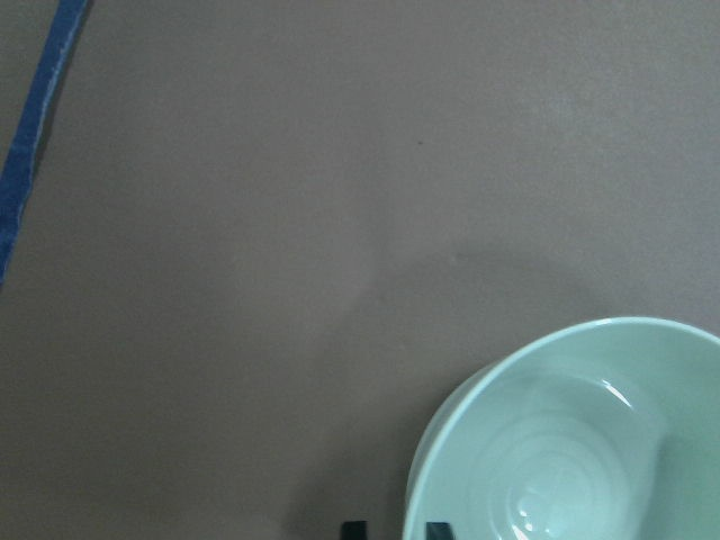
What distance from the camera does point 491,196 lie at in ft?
0.586

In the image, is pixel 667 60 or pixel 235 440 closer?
pixel 235 440

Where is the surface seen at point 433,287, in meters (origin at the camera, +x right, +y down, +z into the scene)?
(0.024, 0.005, 0.173)

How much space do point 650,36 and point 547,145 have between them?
61 millimetres

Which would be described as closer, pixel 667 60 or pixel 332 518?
pixel 332 518

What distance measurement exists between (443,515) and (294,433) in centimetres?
5.4

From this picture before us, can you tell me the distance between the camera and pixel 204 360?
162 mm

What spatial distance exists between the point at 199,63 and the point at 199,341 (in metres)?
0.090

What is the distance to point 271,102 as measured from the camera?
6.75 inches

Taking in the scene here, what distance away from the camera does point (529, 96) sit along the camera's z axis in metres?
0.183

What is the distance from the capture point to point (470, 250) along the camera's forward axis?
0.578 feet

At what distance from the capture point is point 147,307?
16.1 centimetres

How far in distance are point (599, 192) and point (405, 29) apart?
8.8 cm

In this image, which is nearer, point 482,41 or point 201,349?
point 201,349

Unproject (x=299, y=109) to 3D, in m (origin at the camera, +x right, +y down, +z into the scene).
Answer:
(-0.020, -0.054, 0.172)

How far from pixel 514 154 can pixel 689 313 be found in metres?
0.084

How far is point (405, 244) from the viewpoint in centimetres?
17.3

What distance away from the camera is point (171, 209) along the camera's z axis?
0.540 feet

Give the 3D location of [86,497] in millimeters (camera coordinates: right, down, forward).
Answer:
(-81, 67, 155)

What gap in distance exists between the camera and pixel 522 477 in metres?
0.171

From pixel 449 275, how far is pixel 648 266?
73mm
